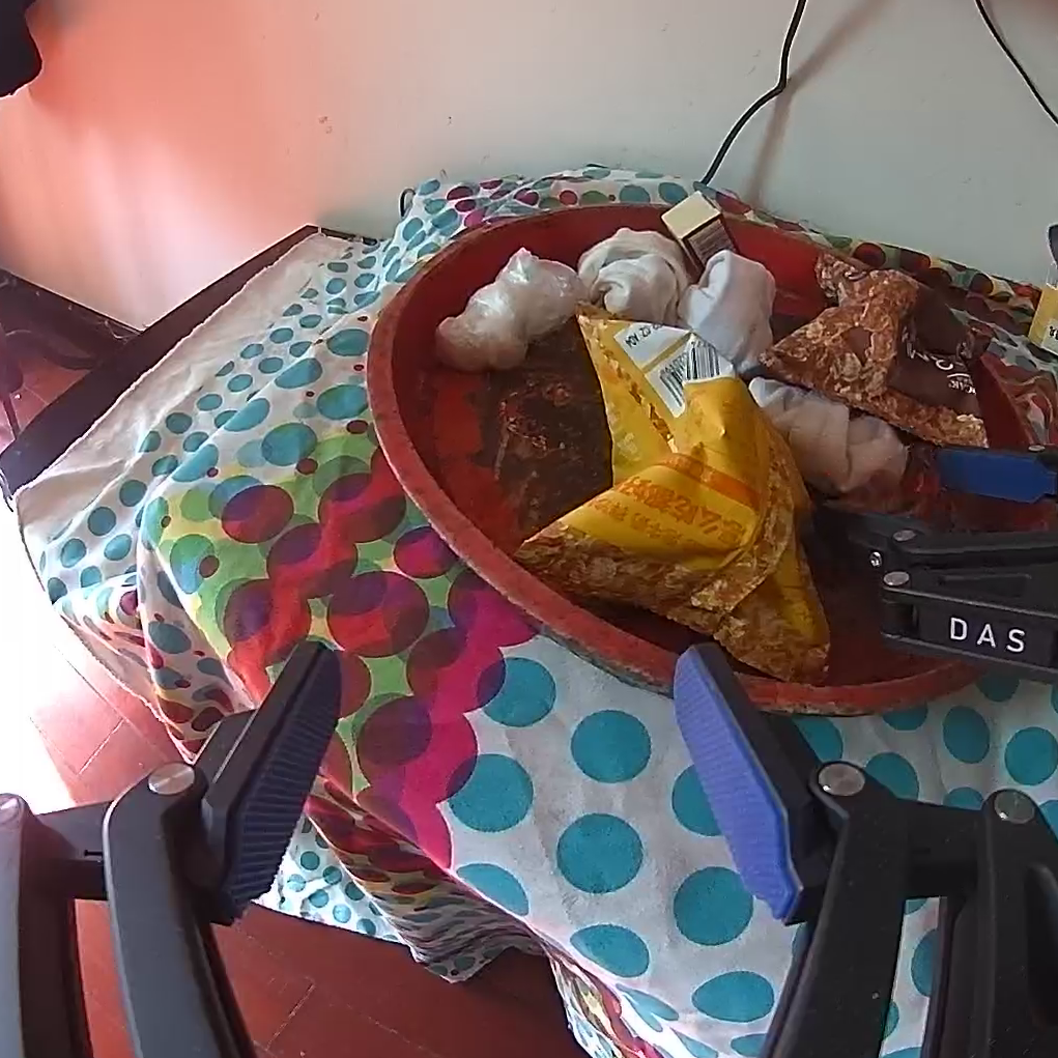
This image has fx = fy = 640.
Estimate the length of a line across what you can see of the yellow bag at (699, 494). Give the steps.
Actual size: about 7.9 cm
Opposite edges: (668, 617), (732, 372)
Apparent size = sqrt((732 - 668)^2 + (617 - 372)^2) = 253 px
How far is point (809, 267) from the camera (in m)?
0.35
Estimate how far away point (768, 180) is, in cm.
45.4
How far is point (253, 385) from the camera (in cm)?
51.2
